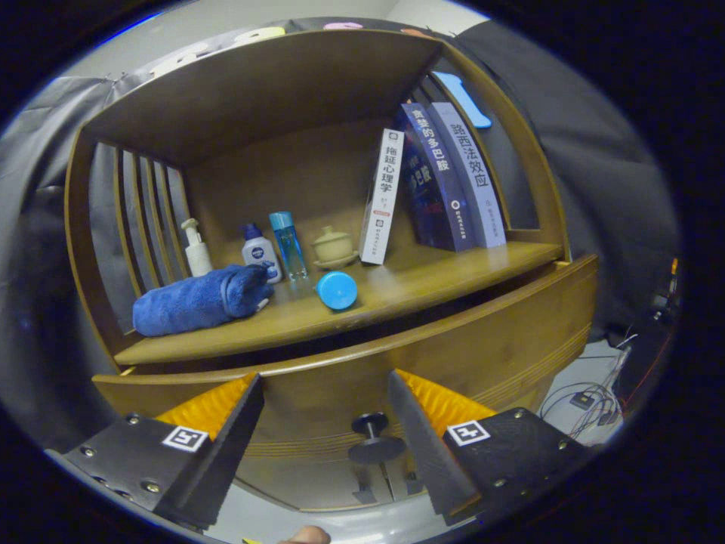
Hey, which is nearer the camera, the countertop @ [411, 291] or the small white bottle @ [257, 249]?
The countertop

Does the rolled blue towel @ [198, 301] appear deeper in the image than pixel [244, 131]? Return a boolean.
False

depth of the lidded cup @ [333, 246]
16.6 inches

If you measured straight from the white pump bottle @ [195, 248] to the lidded cup @ [333, 246] with a ruler, what would you get?
10.1 inches

How much farther away does pixel [343, 202] sit than pixel [446, 153]?
8.5 inches

distance the small white bottle @ [257, 249] and the rolled blue towel @ [198, 301]
9.3 inches

Which sits further from the lens, pixel [210, 341] or the white pump bottle @ [195, 248]?
The white pump bottle @ [195, 248]

